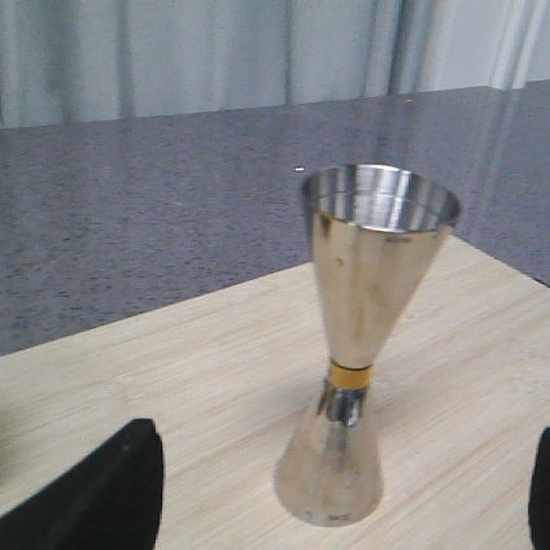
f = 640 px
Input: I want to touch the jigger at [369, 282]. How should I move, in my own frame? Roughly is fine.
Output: Right: 1 centimeter, then up: 1 centimeter, then forward: 7 centimeters.
